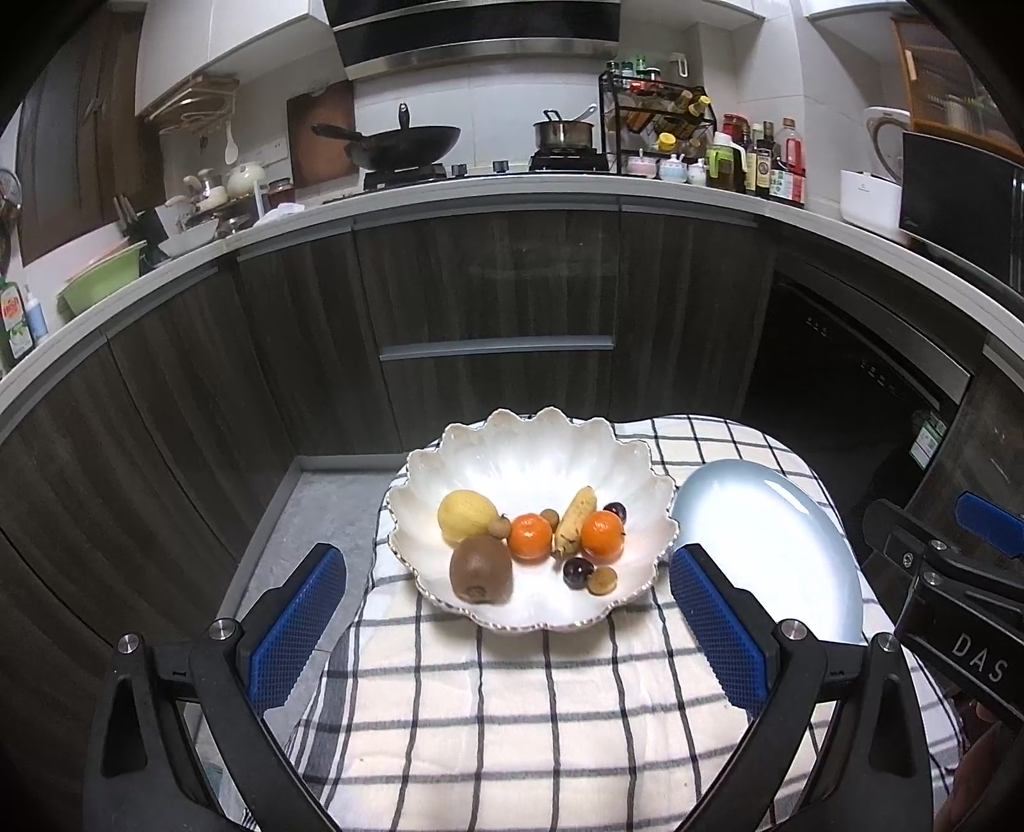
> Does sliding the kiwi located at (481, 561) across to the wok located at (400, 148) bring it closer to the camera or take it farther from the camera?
farther
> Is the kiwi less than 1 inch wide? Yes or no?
no
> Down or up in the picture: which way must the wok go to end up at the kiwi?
down
